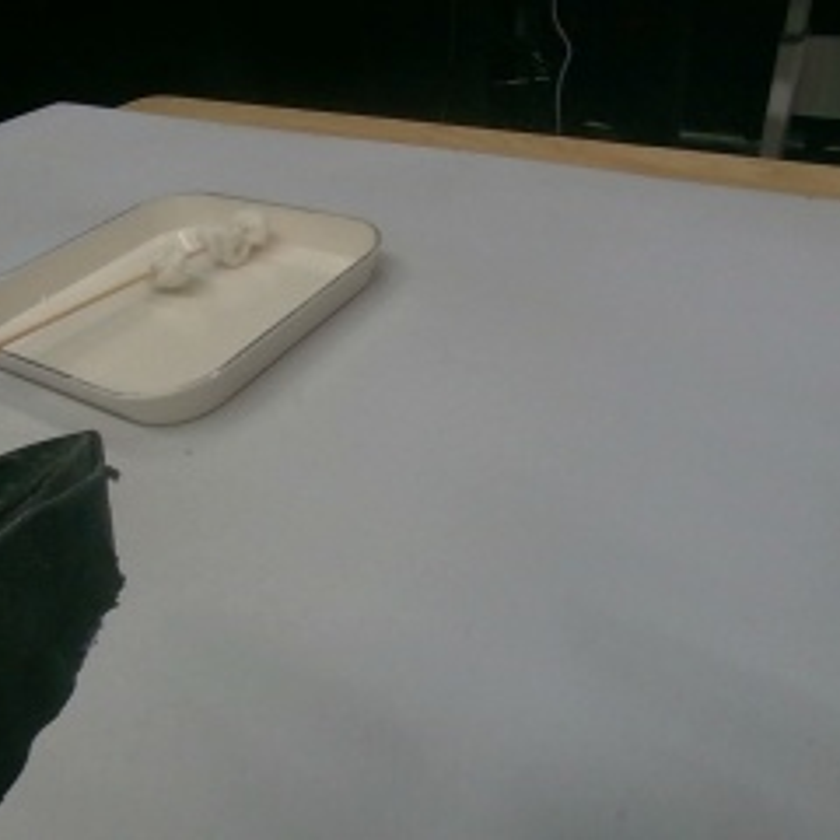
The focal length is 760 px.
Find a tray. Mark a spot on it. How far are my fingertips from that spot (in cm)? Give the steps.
Where the fingertips would meet: pixel (465, 464), depth: about 11.2 cm
Tray: pixel (243, 376), depth: about 28.0 cm
Ahead = object depth - fingertip depth = 28.0 - 11.2 = 16.8 cm
Right of the fingertips: about -6.8 cm
Down from the fingertips: about -2.2 cm
Straight-line distance = sqrt(ahead^2 + right^2 + down^2) = sqrt(16.8^2 + (-6.8)^2 + (-2.2)^2) = 18.3 cm
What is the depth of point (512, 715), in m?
0.175
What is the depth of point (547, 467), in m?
0.240
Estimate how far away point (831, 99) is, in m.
1.510
